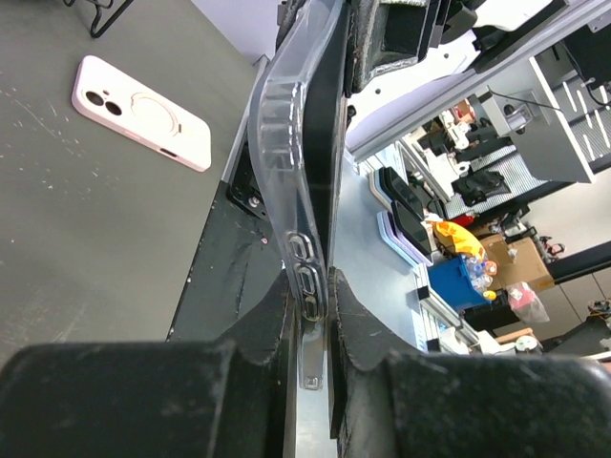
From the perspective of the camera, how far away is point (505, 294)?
3796mm

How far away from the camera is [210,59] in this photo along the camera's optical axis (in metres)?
0.566

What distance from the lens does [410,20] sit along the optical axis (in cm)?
15.6

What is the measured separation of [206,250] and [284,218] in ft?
1.003

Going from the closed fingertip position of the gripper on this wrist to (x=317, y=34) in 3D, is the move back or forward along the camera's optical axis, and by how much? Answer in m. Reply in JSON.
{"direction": "back", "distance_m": 0.050}

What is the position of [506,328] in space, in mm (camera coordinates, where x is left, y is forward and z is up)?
(-2061, 3890, -1042)

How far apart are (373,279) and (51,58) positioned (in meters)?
0.539

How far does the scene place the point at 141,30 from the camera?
0.464m

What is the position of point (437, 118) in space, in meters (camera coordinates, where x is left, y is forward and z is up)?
(-0.460, 1.343, 0.401)

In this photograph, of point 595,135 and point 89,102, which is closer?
point 89,102

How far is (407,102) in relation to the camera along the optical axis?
77.3 centimetres

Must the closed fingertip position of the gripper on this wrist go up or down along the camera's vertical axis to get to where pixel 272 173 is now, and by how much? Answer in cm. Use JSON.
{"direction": "up", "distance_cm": 3.3}

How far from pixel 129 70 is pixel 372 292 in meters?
0.480

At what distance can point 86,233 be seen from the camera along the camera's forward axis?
0.295 meters

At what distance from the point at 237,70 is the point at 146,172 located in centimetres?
32.8

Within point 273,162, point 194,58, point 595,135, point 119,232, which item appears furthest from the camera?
point 595,135

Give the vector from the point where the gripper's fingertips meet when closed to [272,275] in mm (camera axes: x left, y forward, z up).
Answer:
(46, 299, -36)

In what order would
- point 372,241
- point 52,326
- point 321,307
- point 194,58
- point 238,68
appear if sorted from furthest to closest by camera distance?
point 372,241 > point 238,68 > point 194,58 > point 52,326 > point 321,307

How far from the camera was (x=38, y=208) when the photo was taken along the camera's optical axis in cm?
27.4

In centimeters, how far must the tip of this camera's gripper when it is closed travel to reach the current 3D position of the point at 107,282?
21.5

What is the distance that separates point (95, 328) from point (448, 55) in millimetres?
473

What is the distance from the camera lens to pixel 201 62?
1.781 feet

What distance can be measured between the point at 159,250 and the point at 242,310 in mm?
103

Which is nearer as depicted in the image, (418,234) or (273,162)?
(273,162)

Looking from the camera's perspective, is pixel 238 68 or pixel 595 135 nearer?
pixel 238 68

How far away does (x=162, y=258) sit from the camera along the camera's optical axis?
1.122 ft

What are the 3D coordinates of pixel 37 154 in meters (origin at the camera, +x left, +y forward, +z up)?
(0.215, 0.291, 0.060)
